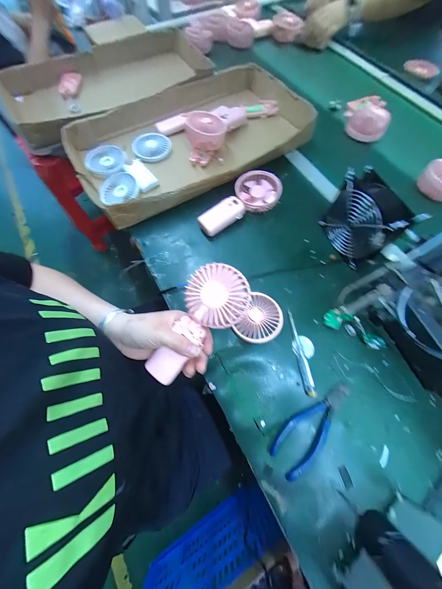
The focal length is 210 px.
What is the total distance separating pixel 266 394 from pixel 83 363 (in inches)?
10.06

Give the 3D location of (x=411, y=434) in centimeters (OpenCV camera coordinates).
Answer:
(27.4, 20.3, 30.9)

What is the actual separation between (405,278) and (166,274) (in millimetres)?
356

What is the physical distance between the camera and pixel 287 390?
33.5 cm

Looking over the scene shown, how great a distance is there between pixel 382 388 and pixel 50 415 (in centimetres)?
42.7

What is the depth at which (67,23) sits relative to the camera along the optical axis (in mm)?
666

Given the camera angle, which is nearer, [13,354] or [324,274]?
[13,354]

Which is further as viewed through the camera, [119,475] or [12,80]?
[12,80]

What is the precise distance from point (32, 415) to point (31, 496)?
5.5 centimetres

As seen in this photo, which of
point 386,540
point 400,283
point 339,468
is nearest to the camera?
point 386,540

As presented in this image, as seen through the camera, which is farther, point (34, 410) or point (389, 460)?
point (389, 460)

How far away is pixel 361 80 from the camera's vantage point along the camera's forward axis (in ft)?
2.372

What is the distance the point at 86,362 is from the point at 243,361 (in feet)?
0.724

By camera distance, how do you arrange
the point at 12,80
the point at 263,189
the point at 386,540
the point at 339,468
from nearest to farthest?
1. the point at 386,540
2. the point at 339,468
3. the point at 263,189
4. the point at 12,80

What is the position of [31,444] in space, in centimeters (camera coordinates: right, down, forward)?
(-14.9, 11.8, 16.8)

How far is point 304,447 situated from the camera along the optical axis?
1.010 ft

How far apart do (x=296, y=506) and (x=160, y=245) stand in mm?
466

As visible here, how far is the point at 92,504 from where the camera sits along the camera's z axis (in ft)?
0.576

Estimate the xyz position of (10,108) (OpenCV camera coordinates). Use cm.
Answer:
(-54.2, -47.7, 55.0)

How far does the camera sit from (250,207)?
44.5 centimetres

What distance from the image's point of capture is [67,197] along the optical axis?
92.7 cm

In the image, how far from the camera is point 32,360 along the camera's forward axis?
0.196 m

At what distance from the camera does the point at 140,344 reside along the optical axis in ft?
0.918
